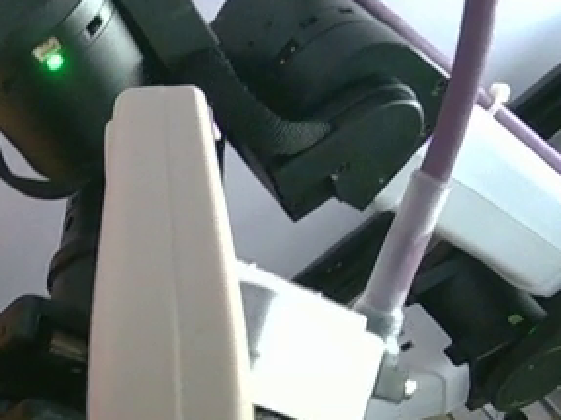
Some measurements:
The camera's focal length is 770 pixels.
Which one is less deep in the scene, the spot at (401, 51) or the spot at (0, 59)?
the spot at (0, 59)
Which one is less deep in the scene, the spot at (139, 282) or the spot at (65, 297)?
the spot at (139, 282)
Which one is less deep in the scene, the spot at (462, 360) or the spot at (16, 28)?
the spot at (16, 28)
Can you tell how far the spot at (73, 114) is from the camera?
21.8 centimetres
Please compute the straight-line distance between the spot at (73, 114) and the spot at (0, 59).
2.6 centimetres
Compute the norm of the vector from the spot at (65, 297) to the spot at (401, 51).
13.5 centimetres
